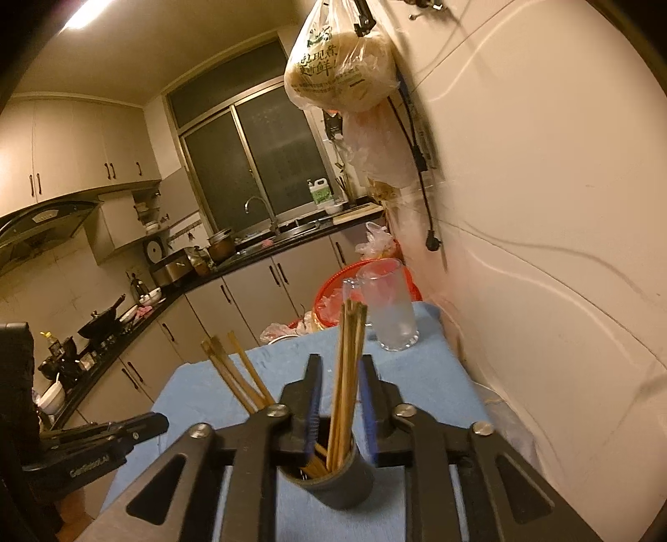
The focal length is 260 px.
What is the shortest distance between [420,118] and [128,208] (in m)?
1.997

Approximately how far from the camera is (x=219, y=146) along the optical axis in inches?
68.09

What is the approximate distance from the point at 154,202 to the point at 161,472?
2503 mm

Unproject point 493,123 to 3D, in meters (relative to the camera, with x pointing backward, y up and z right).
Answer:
(-0.214, 0.207, 0.189)

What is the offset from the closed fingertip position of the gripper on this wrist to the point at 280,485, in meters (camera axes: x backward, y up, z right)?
(-0.136, -0.217, -0.076)

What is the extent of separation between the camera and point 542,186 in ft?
0.607

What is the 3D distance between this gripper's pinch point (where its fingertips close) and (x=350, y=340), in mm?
62

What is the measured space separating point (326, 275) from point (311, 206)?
0.740 m

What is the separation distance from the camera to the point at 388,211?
1244mm

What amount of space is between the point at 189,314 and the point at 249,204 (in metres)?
1.013

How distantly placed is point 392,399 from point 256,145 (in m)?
2.194

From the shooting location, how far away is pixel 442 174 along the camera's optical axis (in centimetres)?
43.7

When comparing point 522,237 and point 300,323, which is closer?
point 522,237

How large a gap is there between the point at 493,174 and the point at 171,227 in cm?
238.9

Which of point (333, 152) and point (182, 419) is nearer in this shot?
point (182, 419)

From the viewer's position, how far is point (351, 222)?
4.535 feet

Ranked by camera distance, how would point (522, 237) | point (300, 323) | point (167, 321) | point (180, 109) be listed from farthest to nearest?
point (180, 109)
point (167, 321)
point (300, 323)
point (522, 237)

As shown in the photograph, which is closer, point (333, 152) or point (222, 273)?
point (222, 273)

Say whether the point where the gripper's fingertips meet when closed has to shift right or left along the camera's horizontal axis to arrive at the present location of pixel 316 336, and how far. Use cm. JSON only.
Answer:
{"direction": "left", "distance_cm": 4.7}

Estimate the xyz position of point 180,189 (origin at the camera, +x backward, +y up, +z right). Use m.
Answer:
(-1.767, 0.896, -1.336)

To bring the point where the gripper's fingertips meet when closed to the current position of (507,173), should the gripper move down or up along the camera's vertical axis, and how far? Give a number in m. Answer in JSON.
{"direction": "up", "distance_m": 0.187}

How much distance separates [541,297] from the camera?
9.89 inches

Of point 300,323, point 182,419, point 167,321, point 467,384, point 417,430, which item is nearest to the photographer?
point 417,430

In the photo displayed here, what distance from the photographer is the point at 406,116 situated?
1.477ft

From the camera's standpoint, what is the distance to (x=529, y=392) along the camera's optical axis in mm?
311

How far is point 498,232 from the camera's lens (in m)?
0.318

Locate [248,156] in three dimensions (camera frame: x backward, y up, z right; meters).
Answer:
(-1.773, 1.121, -0.714)
